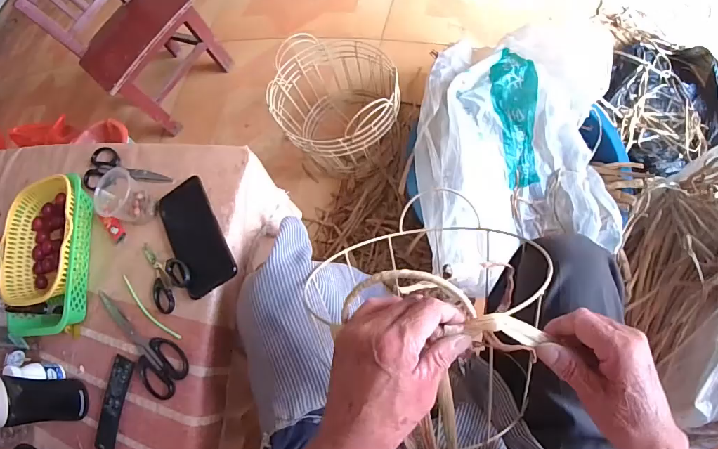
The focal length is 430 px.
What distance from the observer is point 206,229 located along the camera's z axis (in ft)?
2.274

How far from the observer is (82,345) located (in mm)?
536

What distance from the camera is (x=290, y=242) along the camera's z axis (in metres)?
0.536

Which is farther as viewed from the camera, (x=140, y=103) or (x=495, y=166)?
(x=140, y=103)

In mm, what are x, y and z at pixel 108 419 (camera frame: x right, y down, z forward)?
(-349, 254, 475)

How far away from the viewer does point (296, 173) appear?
1056 mm

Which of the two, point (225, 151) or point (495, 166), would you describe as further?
point (495, 166)

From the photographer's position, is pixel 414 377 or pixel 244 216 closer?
pixel 414 377

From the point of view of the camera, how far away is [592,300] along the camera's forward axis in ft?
1.294

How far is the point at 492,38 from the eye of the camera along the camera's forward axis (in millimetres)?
1058

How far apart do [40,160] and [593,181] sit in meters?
1.080

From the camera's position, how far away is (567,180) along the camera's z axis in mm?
782

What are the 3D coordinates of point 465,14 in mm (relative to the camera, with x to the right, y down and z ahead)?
(296, -612, 1108)

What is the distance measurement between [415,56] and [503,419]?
919 mm

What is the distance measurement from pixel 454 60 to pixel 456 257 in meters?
0.423

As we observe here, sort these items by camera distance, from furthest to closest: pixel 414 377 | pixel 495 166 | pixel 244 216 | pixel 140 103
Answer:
pixel 140 103, pixel 495 166, pixel 244 216, pixel 414 377

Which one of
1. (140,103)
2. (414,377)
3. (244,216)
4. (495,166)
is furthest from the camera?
(140,103)

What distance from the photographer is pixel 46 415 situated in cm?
50.1

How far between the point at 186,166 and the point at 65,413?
16.70 inches

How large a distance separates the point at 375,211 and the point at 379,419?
0.681 meters

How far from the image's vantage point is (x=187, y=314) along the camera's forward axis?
51.7cm

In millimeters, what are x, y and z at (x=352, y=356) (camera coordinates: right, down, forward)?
(-5, 94, 300)

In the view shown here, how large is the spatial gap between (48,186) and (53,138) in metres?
0.576
